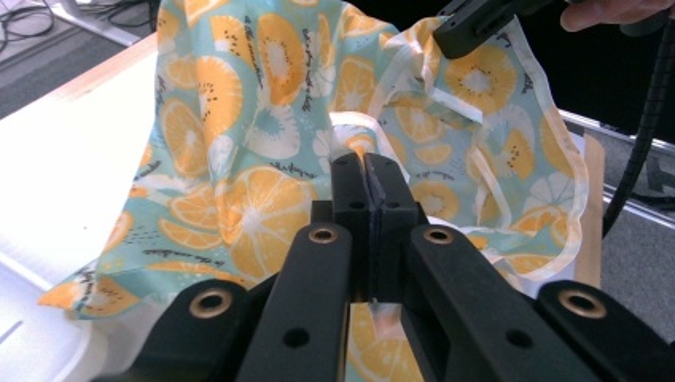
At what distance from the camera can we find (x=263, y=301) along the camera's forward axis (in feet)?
0.23

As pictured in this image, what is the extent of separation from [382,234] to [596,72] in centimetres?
118.3

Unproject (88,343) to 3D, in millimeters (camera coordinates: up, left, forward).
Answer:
(-87, 141, 194)

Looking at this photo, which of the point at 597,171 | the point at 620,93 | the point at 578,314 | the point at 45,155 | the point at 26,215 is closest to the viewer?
the point at 578,314

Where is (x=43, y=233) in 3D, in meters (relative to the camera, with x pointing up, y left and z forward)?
(-0.034, 0.233, 0.272)

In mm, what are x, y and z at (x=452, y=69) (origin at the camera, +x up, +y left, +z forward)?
(71, -68, 200)

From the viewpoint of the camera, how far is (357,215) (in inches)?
3.39

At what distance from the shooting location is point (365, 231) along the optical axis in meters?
0.09

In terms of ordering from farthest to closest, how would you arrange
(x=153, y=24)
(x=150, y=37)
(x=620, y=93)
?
(x=153, y=24) → (x=620, y=93) → (x=150, y=37)

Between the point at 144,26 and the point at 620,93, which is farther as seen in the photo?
the point at 144,26

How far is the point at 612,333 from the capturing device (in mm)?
53

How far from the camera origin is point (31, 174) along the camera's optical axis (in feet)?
1.00

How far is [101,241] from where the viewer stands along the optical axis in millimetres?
273

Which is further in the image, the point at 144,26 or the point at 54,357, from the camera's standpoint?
the point at 144,26

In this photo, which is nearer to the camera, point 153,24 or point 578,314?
point 578,314

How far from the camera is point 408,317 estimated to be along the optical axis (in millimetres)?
81

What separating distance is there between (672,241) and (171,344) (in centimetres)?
132.6

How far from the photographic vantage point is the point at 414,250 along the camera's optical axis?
2.93 inches

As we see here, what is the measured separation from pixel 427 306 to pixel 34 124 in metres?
0.45

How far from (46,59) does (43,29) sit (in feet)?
0.78

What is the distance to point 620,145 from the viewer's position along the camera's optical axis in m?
1.11

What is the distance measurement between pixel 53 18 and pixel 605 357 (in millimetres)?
2133

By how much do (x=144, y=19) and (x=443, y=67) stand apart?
1823 mm
